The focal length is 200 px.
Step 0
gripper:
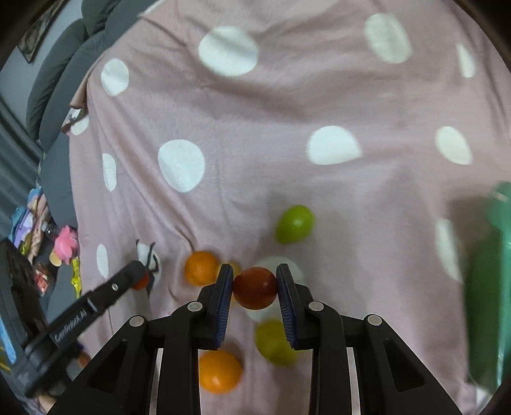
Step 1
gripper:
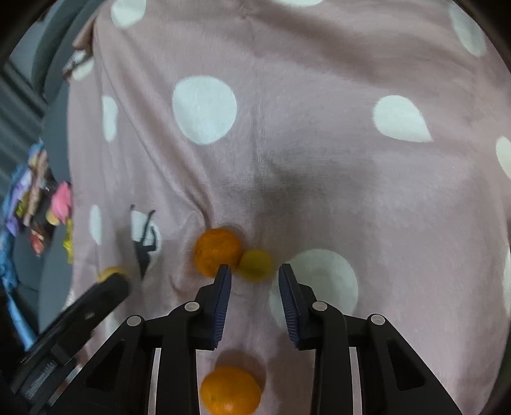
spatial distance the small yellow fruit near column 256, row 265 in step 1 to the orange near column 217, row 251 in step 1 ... 3.1 cm
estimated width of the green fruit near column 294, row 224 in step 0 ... 4.6 cm
